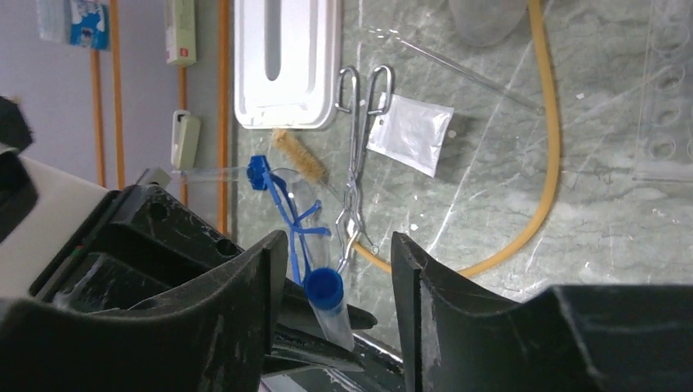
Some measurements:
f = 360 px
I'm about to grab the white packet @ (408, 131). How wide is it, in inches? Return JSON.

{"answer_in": 2.2}

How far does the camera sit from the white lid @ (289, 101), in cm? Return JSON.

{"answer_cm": 44.3}

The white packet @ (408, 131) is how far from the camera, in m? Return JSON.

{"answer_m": 0.327}

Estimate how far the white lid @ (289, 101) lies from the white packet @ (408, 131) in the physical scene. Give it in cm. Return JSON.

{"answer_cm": 18.3}

